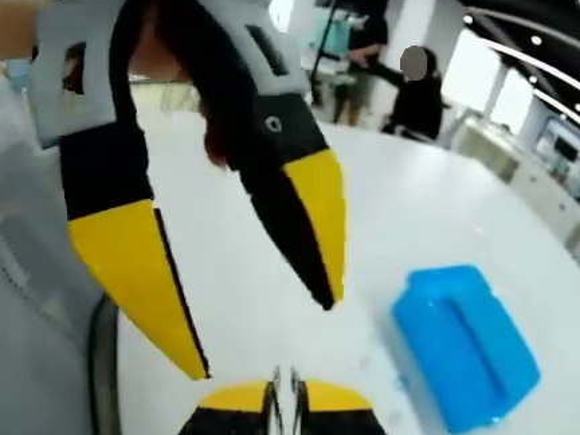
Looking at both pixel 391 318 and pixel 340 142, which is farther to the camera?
pixel 340 142

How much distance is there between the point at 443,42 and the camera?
2851mm

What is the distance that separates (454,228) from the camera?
464mm

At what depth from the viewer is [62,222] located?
0.610 ft

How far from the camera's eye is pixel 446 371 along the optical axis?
0.196 m

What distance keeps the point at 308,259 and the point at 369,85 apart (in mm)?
2721

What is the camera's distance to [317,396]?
8.1 cm

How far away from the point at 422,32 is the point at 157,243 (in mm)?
3971

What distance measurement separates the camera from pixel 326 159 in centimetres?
8.9

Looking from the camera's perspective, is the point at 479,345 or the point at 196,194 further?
the point at 196,194

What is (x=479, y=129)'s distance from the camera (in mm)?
2539

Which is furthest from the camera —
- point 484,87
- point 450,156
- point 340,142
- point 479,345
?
point 484,87

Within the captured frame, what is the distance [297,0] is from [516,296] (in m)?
4.173

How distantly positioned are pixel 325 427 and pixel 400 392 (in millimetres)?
196

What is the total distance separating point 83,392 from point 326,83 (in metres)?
2.432

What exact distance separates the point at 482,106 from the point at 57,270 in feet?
19.307

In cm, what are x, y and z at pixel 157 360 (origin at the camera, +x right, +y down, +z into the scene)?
(-10.5, 11.2, 18.7)

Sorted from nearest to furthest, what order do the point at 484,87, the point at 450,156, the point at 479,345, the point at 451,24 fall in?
the point at 479,345
the point at 450,156
the point at 451,24
the point at 484,87

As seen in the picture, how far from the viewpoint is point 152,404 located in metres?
0.157

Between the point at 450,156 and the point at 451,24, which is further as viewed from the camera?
the point at 451,24

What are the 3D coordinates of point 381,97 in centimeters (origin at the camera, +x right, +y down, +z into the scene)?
(123.7, -163.9, 346.9)

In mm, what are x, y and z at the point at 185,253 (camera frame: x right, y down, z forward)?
(-110, 37, 286)

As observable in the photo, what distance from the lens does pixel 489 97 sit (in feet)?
13.239
